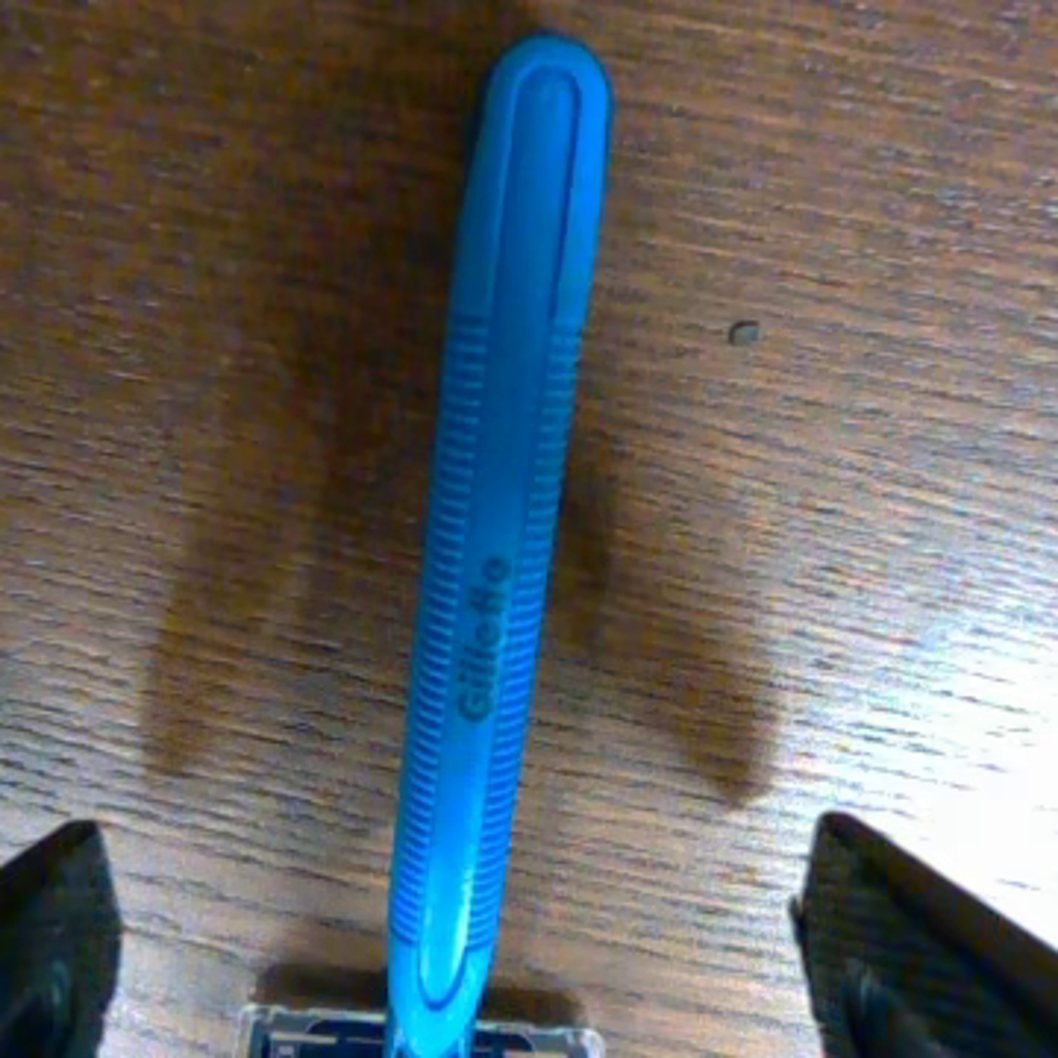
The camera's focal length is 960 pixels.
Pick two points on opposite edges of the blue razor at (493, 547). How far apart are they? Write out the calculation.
True span ≈ 1.0 cm
Endpoints: (427, 539), (549, 554)
Span in pixels = √((549 − 427)² + (554 − 539)²) = 123 px
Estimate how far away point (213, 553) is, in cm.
9.3
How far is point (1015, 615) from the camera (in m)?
0.10
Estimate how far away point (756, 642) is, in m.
0.10
